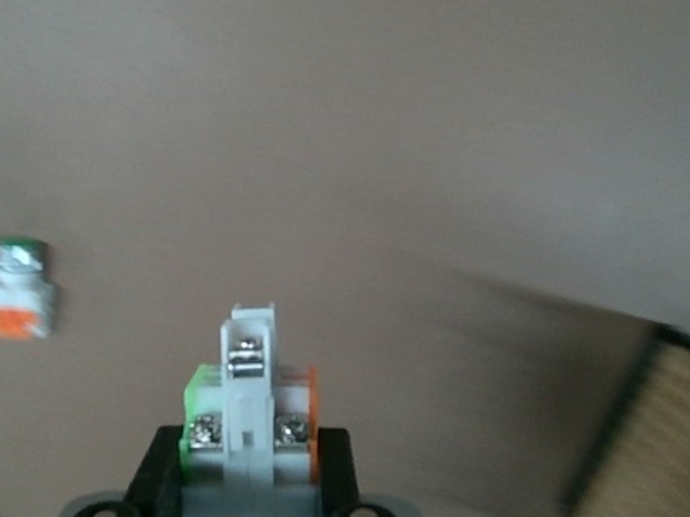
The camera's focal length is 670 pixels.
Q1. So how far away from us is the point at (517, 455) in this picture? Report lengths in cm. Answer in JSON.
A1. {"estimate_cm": 50.9}

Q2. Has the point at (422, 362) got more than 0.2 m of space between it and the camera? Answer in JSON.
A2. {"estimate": true}

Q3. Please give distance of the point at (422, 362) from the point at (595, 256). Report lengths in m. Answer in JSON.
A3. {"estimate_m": 0.141}

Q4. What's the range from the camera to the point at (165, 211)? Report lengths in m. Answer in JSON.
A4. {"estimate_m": 0.449}

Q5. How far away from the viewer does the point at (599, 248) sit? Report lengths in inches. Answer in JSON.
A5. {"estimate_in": 18.9}

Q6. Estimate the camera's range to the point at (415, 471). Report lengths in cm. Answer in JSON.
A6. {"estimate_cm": 50.5}

